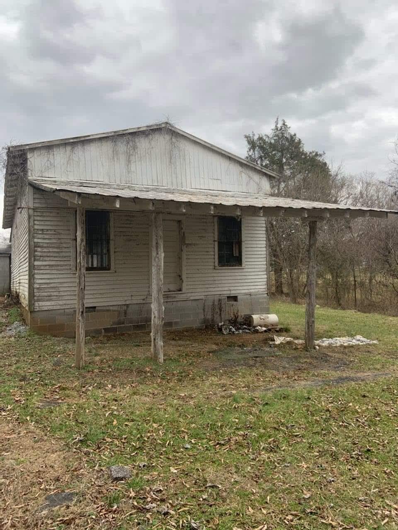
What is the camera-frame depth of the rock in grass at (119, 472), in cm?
311.9
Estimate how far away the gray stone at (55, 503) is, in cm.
275.8
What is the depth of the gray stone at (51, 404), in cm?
460.9
